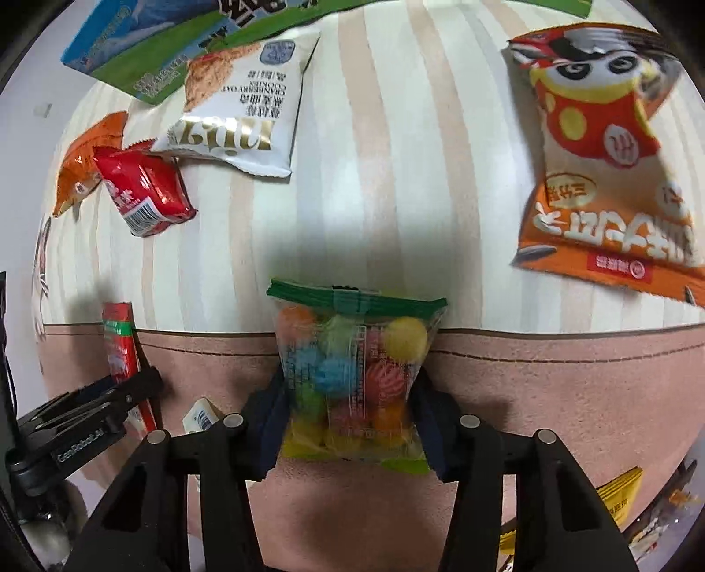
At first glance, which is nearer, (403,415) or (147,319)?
(403,415)

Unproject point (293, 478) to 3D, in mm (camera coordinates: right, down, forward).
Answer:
(-34, 107, 135)

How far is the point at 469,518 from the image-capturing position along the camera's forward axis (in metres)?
0.041

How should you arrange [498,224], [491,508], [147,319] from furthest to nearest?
[147,319], [498,224], [491,508]

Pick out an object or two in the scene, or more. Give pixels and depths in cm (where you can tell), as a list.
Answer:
- blue-green milk carton box (146, 53)
- panda snack bag (604, 154)
- striped tablecloth (397, 176): 9.6 cm
- orange pack (88, 163)
- small red pack (141, 194)
- white cookie pack (243, 115)

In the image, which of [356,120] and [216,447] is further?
[356,120]

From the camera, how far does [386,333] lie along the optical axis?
90 mm

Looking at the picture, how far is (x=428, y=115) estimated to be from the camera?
0.298 feet

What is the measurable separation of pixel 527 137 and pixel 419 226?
66mm

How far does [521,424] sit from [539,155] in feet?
0.384

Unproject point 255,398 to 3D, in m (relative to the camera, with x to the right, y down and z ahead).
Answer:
(-0.033, 0.035, 0.087)

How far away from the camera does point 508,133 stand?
0.083 meters

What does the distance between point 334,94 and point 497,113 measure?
0.073m

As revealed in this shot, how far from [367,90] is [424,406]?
13.2 cm

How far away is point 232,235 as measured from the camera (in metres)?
0.120

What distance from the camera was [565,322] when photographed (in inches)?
3.45

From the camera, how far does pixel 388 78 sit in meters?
0.092

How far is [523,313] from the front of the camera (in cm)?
9.2
